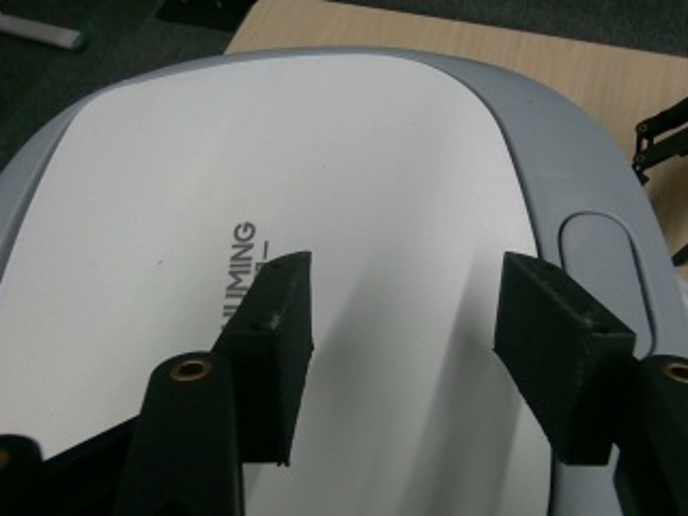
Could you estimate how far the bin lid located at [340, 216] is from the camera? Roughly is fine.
About 13 centimetres
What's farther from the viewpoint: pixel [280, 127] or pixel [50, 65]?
Pixel [50, 65]
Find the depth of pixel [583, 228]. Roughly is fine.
About 12 centimetres
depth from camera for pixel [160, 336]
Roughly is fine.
About 12 centimetres
